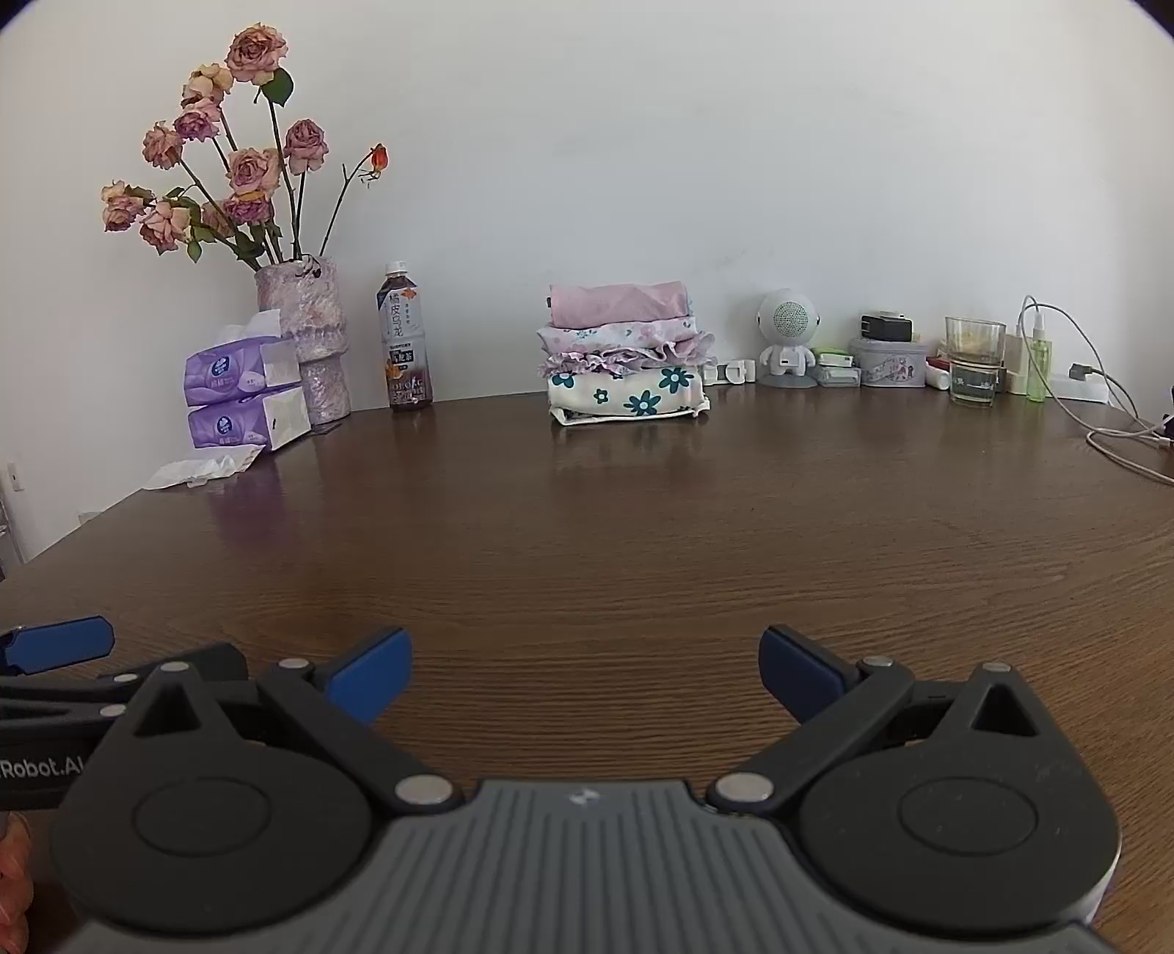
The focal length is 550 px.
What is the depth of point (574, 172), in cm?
67.0
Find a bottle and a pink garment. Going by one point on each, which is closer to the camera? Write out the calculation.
Bottle: at (409, 382), depth ≈ 72.6 cm
Pink garment: at (577, 306), depth ≈ 55.0 cm
Depths: 55.0 < 72.6
Closer to the camera: pink garment
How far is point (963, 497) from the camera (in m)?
0.321
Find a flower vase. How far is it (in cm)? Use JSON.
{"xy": [303, 286], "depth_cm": 63.9}
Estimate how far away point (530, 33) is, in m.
0.588
